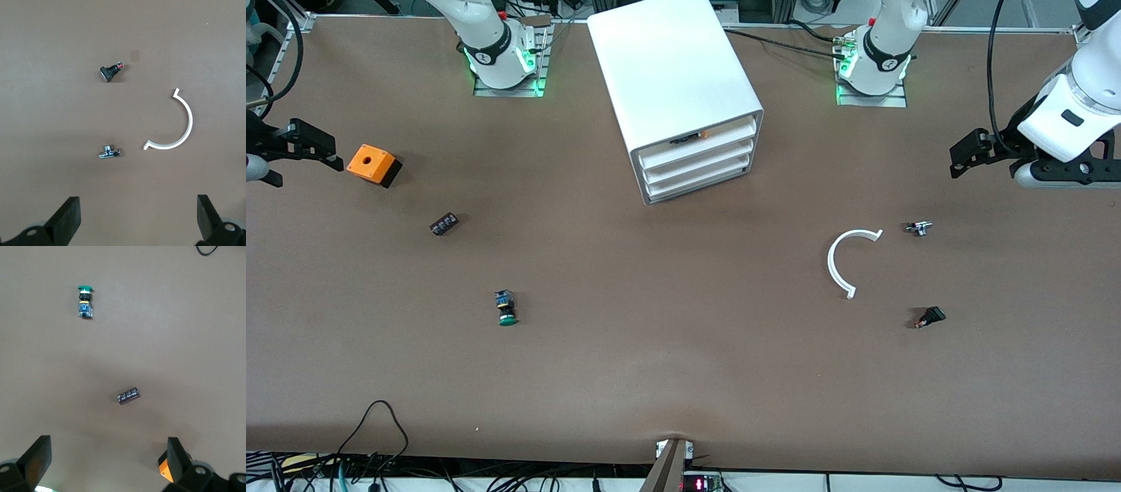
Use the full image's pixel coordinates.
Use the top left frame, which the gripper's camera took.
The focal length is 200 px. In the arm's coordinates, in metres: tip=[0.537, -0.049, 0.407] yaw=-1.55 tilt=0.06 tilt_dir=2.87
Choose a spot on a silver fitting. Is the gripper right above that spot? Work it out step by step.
Silver fitting: pixel (108, 152)
Where the gripper would land: (151, 126)
Gap right in the picture: about -0.125 m
Gap up in the picture: about -0.072 m
Picture right, in the arm's axes = (cos(yaw), sin(yaw)) = (cos(-1.55), sin(-1.55)) = (0.021, -1.000)
Picture up, in the arm's axes = (-sin(yaw), cos(yaw)) = (1.000, 0.021)
Move = gap right * picture right + gap up * picture up = -0.125 * (0.021, -1.000) + (-0.072) * (1.000, 0.021) = (-0.075, 0.123) m
New position = tip + move = (0.537, -0.049) + (-0.075, 0.123) = (0.462, 0.074) m
Distance to move = sqrt((-0.075)^2 + 0.123^2) = 0.144 m
Lined up (within 0.02 m)? 0.144 >= 0.02, so no
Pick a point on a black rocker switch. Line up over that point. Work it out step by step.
Black rocker switch: pixel (109, 73)
Where the gripper would land: (151, 126)
Gap right in the picture: about -0.107 m
Gap up in the picture: about 0.149 m
Picture right, in the arm's axes = (cos(yaw), sin(yaw)) = (cos(-1.55), sin(-1.55)) = (0.021, -1.000)
Picture up, in the arm's axes = (-sin(yaw), cos(yaw)) = (1.000, 0.021)
Move = gap right * picture right + gap up * picture up = -0.107 * (0.021, -1.000) + 0.149 * (1.000, 0.021) = (0.147, 0.110) m
New position = tip + move = (0.537, -0.049) + (0.147, 0.110) = (0.684, 0.061) m
Distance to move = sqrt(0.147^2 + 0.110^2) = 0.184 m
Already lined up (within 0.02 m)? 0.184 >= 0.02, so no
